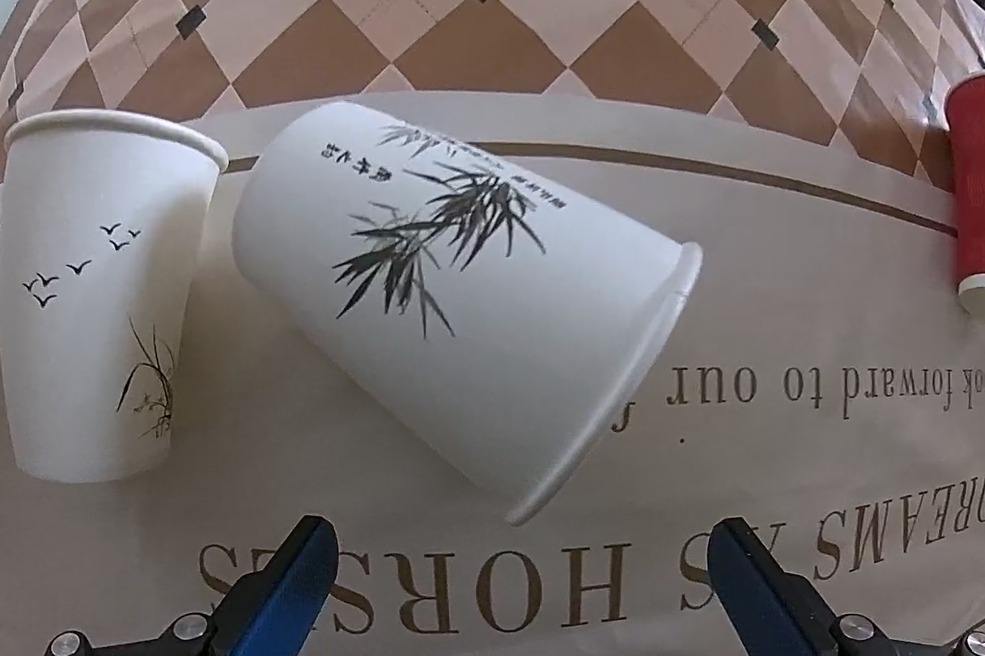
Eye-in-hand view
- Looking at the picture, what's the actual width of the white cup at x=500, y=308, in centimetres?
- 5 cm.
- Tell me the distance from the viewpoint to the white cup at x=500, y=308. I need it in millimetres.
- 79 mm.
